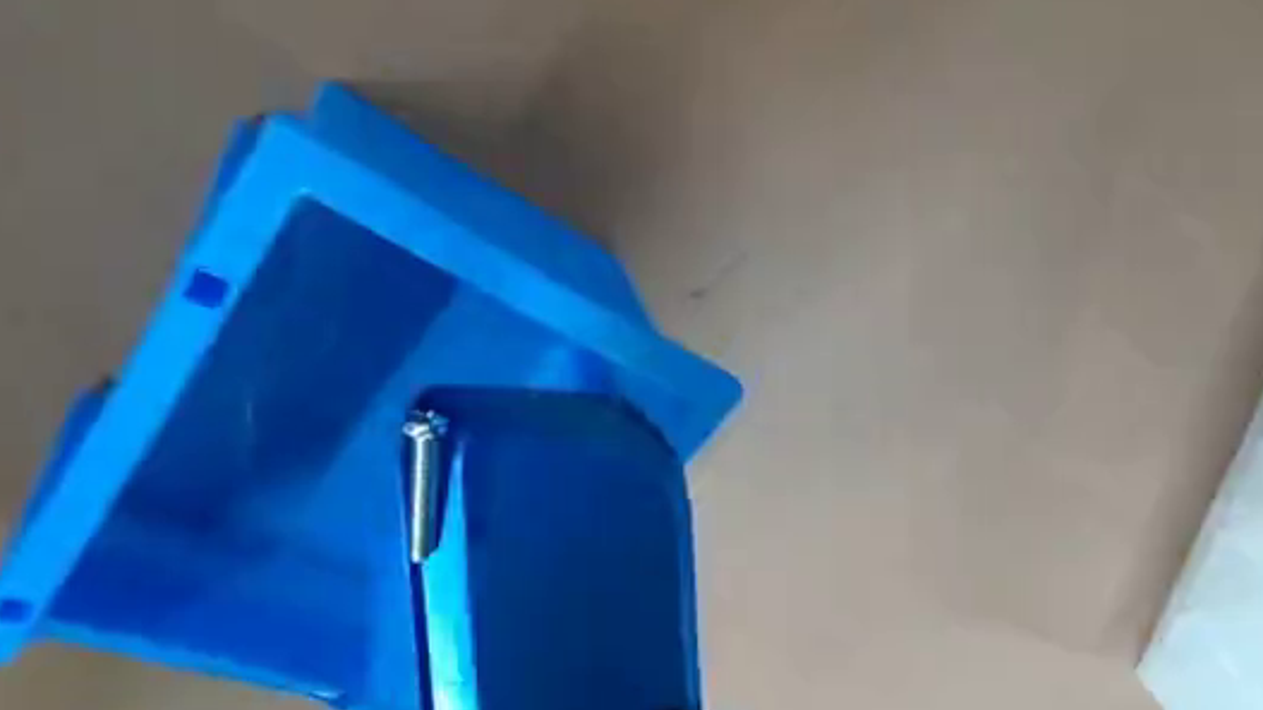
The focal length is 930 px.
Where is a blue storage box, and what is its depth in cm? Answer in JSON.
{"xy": [214, 519], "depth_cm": 27.9}
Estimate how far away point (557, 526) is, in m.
0.153
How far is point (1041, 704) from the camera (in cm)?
49.1
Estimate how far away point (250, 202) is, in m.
0.163
